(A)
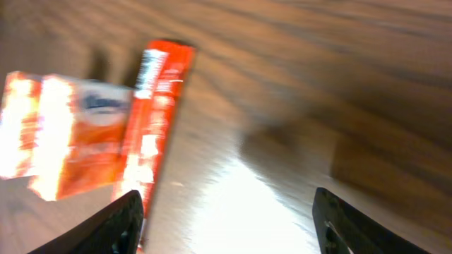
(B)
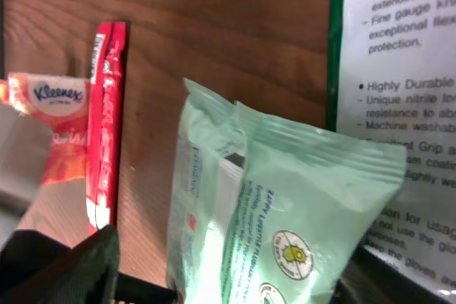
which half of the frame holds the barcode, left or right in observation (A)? left
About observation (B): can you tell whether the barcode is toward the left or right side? left
